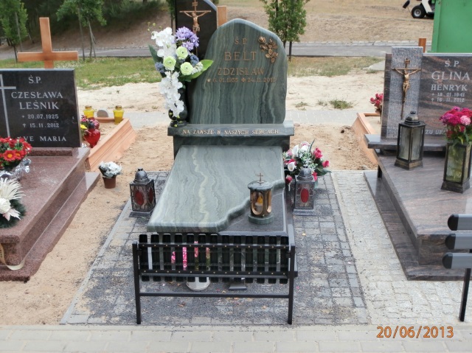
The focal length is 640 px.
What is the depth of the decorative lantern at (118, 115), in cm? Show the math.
Edges: (117, 105), (117, 124)
Real size ≈ 18.4 cm
Apparent size = 124 - 105 = 19 px
Depth = focal length · real size / apparent size = 640 · 18.4 / 19 = 619.8 cm
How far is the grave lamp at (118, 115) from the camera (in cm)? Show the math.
Edges: (117, 105), (118, 123)
Real size ≈ 17.9 cm
Apparent size = √((118 - 117)² + (123 - 105)²) = 18 px
Depth = focal length · real size / apparent size = 640 · 17.9 / 18 = 636.4 cm
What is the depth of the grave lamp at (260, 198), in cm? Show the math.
Edges: (260, 173), (260, 224)
Real size ≈ 29.4 cm
Apparent size = 224 - 173 = 51 px
Depth = focal length · real size / apparent size = 640 · 29.4 / 51 = 368.9 cm
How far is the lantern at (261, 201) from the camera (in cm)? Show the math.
Edges: (260, 173), (260, 224)
Real size ≈ 29.5 cm
Apparent size = 224 - 173 = 51 px
Depth = focal length · real size / apparent size = 640 · 29.5 / 51 = 370.2 cm
